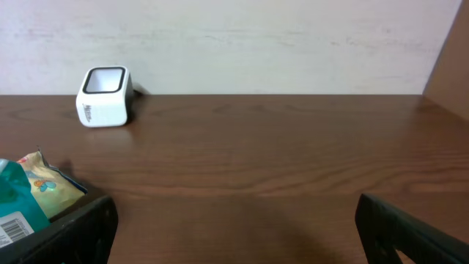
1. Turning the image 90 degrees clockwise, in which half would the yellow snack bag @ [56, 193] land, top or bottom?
top
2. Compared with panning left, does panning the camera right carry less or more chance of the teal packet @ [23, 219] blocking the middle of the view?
less
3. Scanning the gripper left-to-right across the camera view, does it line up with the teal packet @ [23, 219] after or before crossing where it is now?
before
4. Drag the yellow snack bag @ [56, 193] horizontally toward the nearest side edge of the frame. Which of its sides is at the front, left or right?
left
